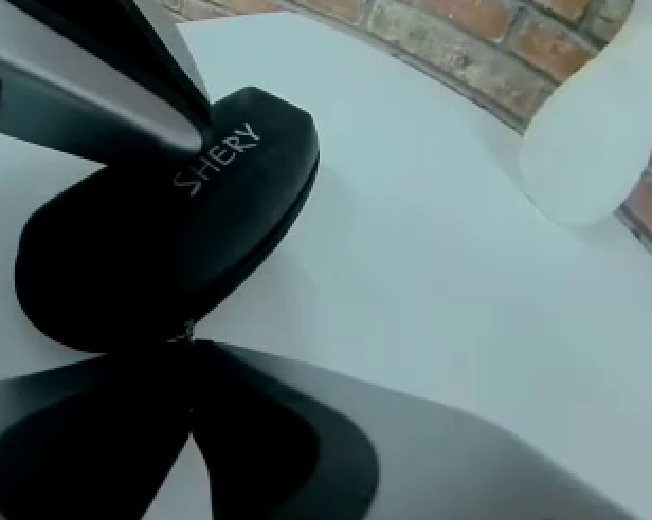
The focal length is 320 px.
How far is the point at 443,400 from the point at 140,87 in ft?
0.57

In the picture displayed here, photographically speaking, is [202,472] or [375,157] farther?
[375,157]

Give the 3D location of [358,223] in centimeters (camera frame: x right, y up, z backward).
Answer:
(2.0, 2.1, -19.7)

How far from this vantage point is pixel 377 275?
18.0cm

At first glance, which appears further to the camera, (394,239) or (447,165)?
(447,165)

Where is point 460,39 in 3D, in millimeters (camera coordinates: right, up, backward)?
(180, 246, -344)

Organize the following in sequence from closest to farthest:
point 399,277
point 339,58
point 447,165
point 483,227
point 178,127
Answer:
point 178,127, point 399,277, point 483,227, point 447,165, point 339,58

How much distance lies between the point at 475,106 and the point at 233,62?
290mm

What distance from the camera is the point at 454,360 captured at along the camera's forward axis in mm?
168

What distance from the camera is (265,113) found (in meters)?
0.14

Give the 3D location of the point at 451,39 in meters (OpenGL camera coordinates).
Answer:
(0.172, 0.250, -0.348)

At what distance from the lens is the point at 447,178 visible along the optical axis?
0.839 feet

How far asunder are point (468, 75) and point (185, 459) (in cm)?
44.9

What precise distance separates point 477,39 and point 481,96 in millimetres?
67

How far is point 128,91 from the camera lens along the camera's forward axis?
0.219 ft

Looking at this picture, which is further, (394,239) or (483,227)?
(483,227)

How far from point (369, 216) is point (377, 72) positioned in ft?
0.78

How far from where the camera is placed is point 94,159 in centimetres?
7.5

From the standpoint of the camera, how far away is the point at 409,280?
0.610ft

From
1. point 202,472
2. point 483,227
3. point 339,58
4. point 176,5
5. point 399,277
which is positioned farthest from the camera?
point 176,5

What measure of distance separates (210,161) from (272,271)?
6.8 cm

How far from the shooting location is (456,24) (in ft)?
1.10

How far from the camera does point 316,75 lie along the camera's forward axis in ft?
0.98
